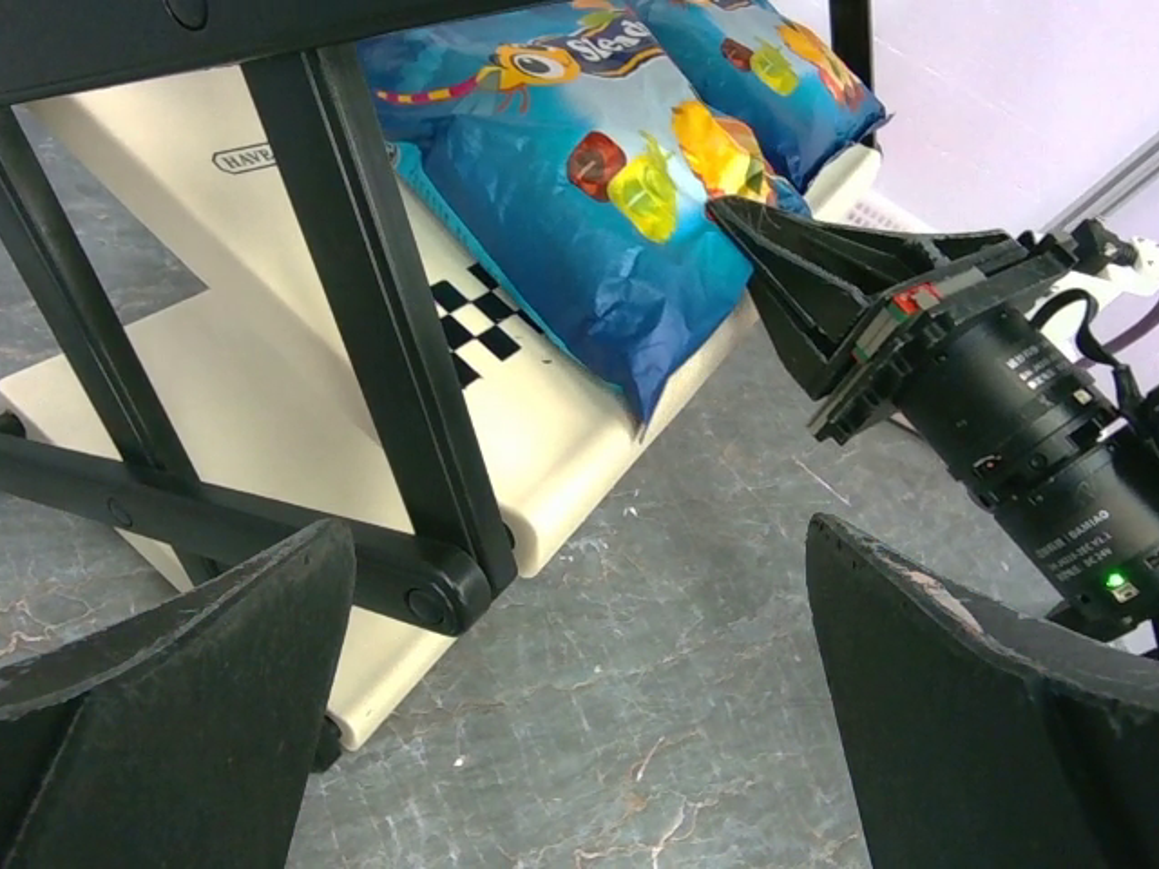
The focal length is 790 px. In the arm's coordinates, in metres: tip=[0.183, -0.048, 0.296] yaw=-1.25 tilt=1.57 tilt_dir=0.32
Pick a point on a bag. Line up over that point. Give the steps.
Bag: at (565, 154)
Going straight down, the gripper lands at: (284, 842)
Error right in the picture ≈ 0.005 m
Error up in the picture ≈ 0.165 m
Picture right, in the arm's axes = (cos(yaw), sin(yaw)) = (cos(-1.25), sin(-1.25)) = (0.315, -0.949)
Picture up, in the arm's axes = (-sin(yaw), cos(yaw)) = (0.949, 0.315)
Move = error right · picture right + error up · picture up = 0.005 · (0.315, -0.949) + 0.165 · (0.949, 0.315) = (0.158, 0.047) m
Goal = tip + move = (0.183, -0.048) + (0.158, 0.047) = (0.341, -0.001) m
Length of the move = √(0.158² + 0.047²) = 0.165 m
Already lined up (within 0.02 m)? 0.165 ≥ 0.02, so no
